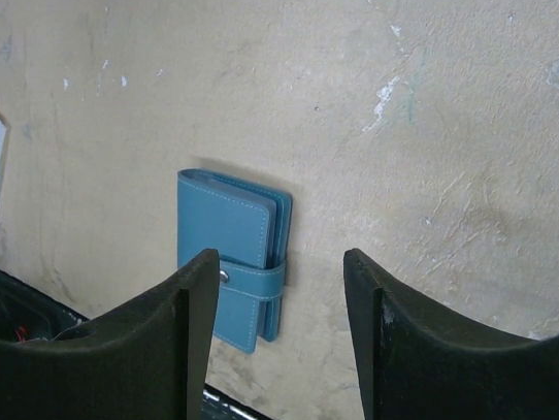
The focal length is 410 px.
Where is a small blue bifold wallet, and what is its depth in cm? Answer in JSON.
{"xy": [239, 218], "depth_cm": 23.2}
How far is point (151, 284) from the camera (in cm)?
33.1
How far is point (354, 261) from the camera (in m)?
0.130
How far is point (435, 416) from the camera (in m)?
0.063
